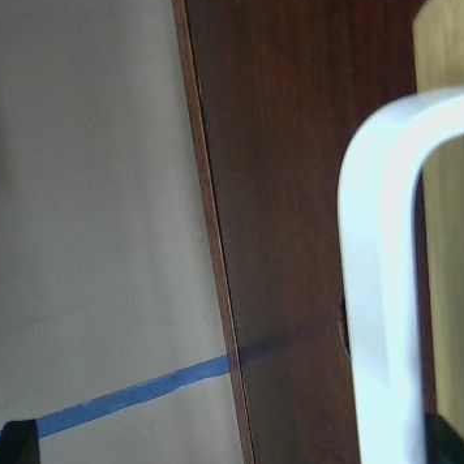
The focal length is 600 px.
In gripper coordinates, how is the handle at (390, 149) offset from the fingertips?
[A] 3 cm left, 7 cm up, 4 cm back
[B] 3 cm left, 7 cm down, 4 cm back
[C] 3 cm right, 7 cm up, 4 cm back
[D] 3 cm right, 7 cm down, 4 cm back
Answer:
C
